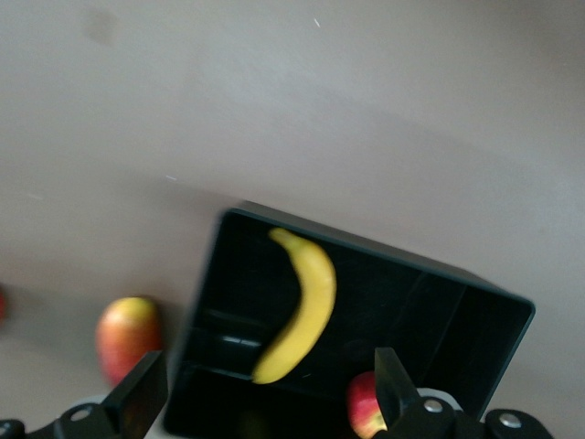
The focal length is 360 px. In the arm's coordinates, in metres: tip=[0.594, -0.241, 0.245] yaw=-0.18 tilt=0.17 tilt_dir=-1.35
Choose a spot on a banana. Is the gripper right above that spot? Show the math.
Banana: at (306, 303)
Where the gripper would land: (271, 223)
Gap right in the image ≈ 0.037 m
Gap up in the image ≈ -0.086 m
Image right, in the arm's axes = (cos(yaw), sin(yaw)) = (cos(-0.18), sin(-0.18)) = (0.984, -0.179)
Image up, in the arm's axes = (-sin(yaw), cos(yaw)) = (0.179, 0.984)
Move = gap right · image right + gap up · image up = 0.037 · (0.984, -0.179) + (-0.086) · (0.179, 0.984) = (0.021, -0.091) m
Goal = tip + move = (0.594, -0.241) + (0.021, -0.091) = (0.615, -0.332) m
Distance to move = √(0.021² + (-0.091)²) = 0.093 m
Lined up (within 0.02 m)? 0.093 ≥ 0.02, so no
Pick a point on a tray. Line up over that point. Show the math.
Tray: at (475, 333)
Where the gripper would land: (271, 223)
Gap right in the image ≈ 0.232 m
Gap up in the image ≈ -0.126 m
Image right, in the arm's axes = (cos(yaw), sin(yaw)) = (cos(-0.18), sin(-0.18)) = (0.984, -0.179)
Image up, in the arm's axes = (-sin(yaw), cos(yaw)) = (0.179, 0.984)
Move = gap right · image right + gap up · image up = 0.232 · (0.984, -0.179) + (-0.126) · (0.179, 0.984) = (0.206, -0.166) m
Goal = tip + move = (0.594, -0.241) + (0.206, -0.166) = (0.800, -0.407) m
Distance to move = √(0.206² + (-0.166)²) = 0.265 m
Lined up to begin with (within 0.02 m)? 0.265 ≥ 0.02, so no
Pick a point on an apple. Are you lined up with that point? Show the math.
Apple: at (363, 409)
Where the gripper would land: (271, 223)
Gap right in the image ≈ 0.101 m
Gap up in the image ≈ -0.213 m
Image right, in the arm's axes = (cos(yaw), sin(yaw)) = (cos(-0.18), sin(-0.18)) = (0.984, -0.179)
Image up, in the arm's axes = (-sin(yaw), cos(yaw)) = (0.179, 0.984)
Move = gap right · image right + gap up · image up = 0.101 · (0.984, -0.179) + (-0.213) · (0.179, 0.984) = (0.061, -0.228) m
Goal = tip + move = (0.594, -0.241) + (0.061, -0.228) = (0.655, -0.469) m
Distance to move = √(0.061² + (-0.228)²) = 0.236 m
Lined up (within 0.02 m)? 0.236 ≥ 0.02, so no
